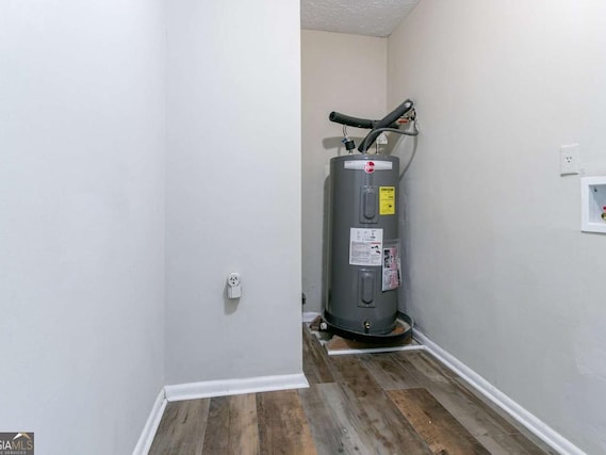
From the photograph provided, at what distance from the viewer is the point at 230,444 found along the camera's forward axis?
4.38 feet

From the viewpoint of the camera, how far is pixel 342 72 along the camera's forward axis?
9.00 ft

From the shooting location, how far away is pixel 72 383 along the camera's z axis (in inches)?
31.0

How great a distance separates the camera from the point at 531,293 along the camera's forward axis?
56.2 inches

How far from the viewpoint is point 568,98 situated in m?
1.25

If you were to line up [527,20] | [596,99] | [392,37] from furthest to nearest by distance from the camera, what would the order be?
[392,37], [527,20], [596,99]

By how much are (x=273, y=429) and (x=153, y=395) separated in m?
0.55

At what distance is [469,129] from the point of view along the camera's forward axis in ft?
6.00

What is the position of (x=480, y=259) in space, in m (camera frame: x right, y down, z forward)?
(0.93, 0.17, 1.75)

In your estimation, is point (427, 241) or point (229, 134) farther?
point (427, 241)

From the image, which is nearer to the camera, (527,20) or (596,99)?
(596,99)

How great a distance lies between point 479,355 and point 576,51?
141 cm

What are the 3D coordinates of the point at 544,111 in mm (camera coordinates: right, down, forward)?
(980, -471, 1353)

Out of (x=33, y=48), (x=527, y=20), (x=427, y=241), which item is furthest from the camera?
(x=427, y=241)

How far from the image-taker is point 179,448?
1.32 metres

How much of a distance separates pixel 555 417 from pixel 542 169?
98 centimetres

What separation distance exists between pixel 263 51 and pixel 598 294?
1.74 metres

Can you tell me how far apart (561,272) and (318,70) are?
220 centimetres

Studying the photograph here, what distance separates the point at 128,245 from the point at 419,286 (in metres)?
1.89

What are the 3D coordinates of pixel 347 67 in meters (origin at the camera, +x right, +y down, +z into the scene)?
(0.37, -1.31, 2.75)

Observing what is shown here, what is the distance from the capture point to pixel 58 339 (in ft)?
2.36

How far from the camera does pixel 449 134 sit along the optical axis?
2.00 metres
